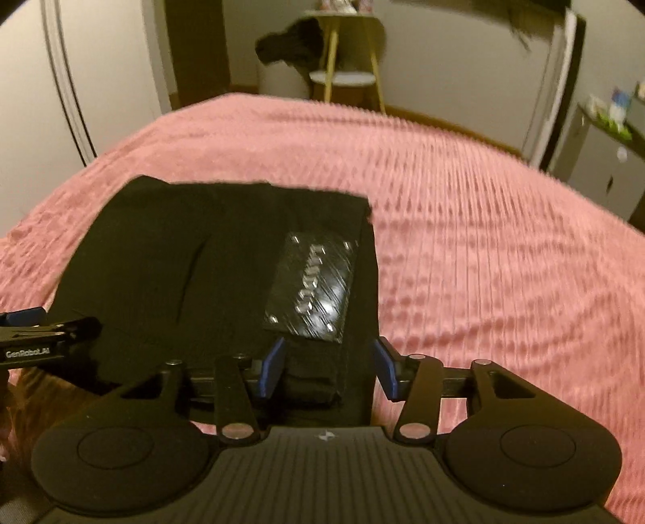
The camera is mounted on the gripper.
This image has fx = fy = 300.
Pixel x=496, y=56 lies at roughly 111.6 centimeters from the camera.
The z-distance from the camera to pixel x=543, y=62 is 96.8 centimeters.
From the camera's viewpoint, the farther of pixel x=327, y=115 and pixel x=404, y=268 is pixel x=327, y=115.
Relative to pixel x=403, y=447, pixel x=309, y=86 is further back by 154.8 centimeters.
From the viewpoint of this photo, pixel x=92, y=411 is 5.1 centimeters away.
